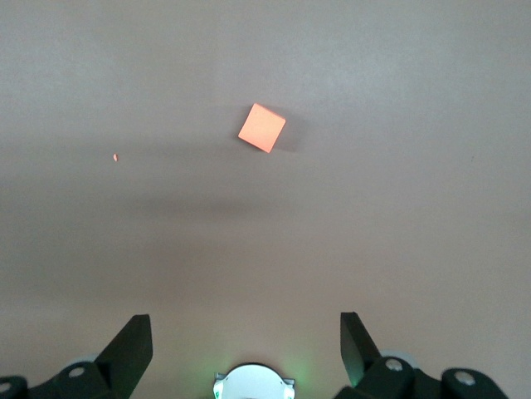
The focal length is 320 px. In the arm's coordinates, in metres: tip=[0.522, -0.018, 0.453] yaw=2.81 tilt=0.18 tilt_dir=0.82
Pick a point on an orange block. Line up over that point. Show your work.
Orange block: at (262, 126)
Going straight down, the gripper lands at: (277, 166)
Offset right in the image ≈ -0.022 m
Offset up in the image ≈ 0.075 m
Image right, in the arm's axes = (cos(yaw), sin(yaw)) = (cos(2.81), sin(2.81)) = (-0.946, 0.326)
Image up, in the arm's axes = (-sin(yaw), cos(yaw)) = (-0.326, -0.946)
Move = offset right × image right + offset up × image up = -0.022 × (-0.946, 0.326) + 0.075 × (-0.326, -0.946) = (-0.004, -0.078) m
New position = tip + move = (0.522, -0.018) + (-0.004, -0.078) = (0.518, -0.096) m
Distance to move = √((-0.004)² + (-0.078)²) = 0.078 m
Lined up before the move (within 0.02 m)? 0.078 ≥ 0.02, so no
